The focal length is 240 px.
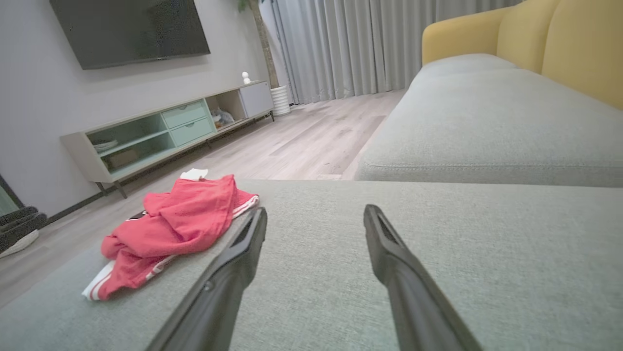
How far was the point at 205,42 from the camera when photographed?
97.30 inches

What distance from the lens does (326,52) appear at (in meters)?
3.47

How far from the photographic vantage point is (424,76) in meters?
1.43

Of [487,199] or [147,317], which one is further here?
[487,199]

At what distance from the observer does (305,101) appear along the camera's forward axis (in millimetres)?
3979

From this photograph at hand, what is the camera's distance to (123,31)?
5.973ft

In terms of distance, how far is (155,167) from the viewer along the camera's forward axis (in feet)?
7.48

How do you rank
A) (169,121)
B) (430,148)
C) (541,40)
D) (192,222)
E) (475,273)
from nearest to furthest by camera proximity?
(475,273), (192,222), (430,148), (541,40), (169,121)

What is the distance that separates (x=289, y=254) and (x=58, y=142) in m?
2.27

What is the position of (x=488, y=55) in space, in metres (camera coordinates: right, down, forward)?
(1.281, -1.016, 1.694)

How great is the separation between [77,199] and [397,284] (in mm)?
2427

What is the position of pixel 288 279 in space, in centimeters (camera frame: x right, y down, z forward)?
(-2.1, 7.4, 21.5)

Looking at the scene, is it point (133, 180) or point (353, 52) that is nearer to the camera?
point (133, 180)

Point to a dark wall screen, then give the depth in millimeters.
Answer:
(132, 29), 1877 millimeters

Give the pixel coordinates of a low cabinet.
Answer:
[160, 131]

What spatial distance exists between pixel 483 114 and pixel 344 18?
340.4 cm

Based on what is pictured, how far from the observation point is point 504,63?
4.221ft

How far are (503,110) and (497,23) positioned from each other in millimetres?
2143

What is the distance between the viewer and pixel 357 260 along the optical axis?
0.710 feet
